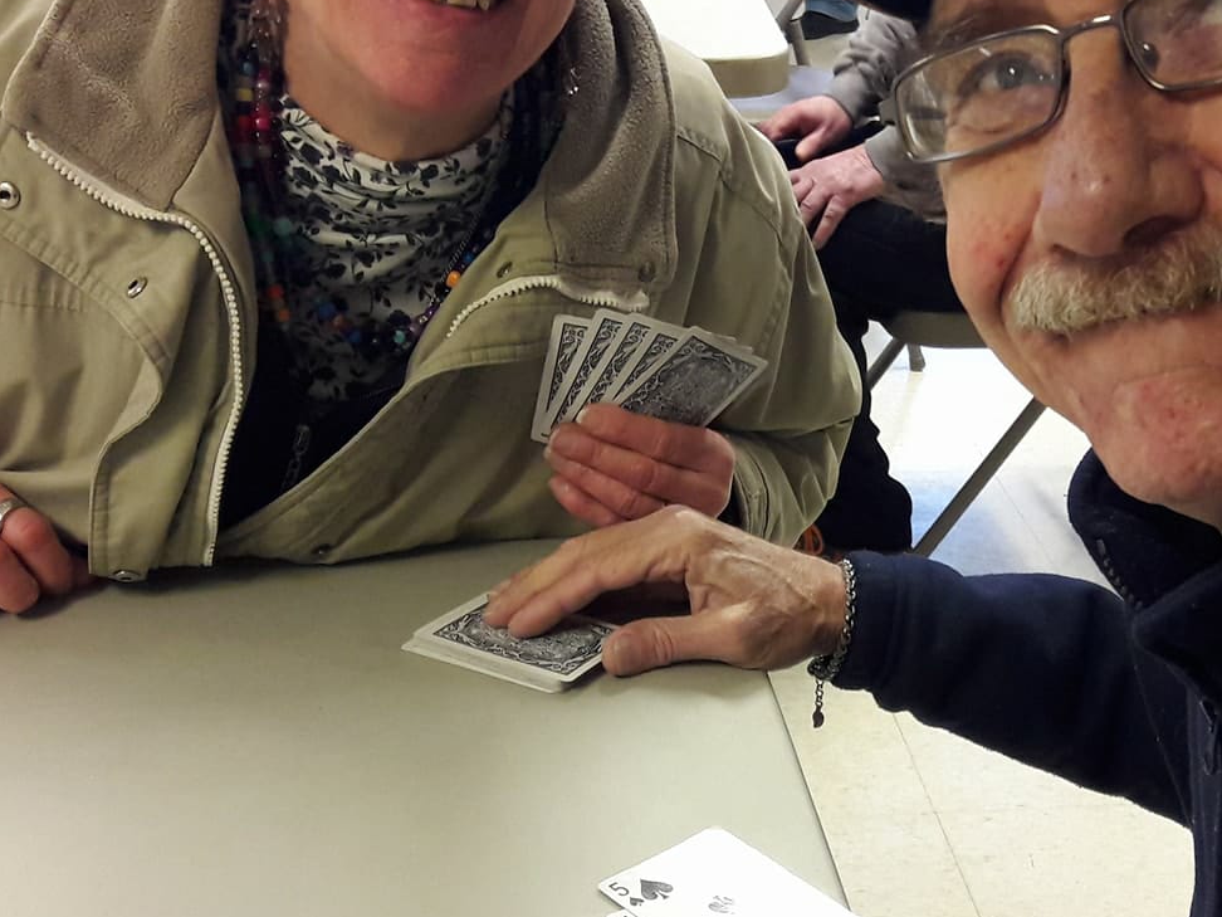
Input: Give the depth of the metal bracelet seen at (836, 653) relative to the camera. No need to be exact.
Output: 111 centimeters.
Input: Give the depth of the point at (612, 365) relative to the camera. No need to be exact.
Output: 118 centimeters.
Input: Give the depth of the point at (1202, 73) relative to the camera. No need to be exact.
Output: 80 centimeters.
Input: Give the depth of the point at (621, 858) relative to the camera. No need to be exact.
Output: 96 centimeters.
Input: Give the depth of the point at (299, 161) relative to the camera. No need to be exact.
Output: 119 centimeters.
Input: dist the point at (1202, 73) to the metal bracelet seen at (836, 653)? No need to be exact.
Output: 38 centimeters.
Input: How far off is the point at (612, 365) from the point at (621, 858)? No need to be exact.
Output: 30 centimeters.
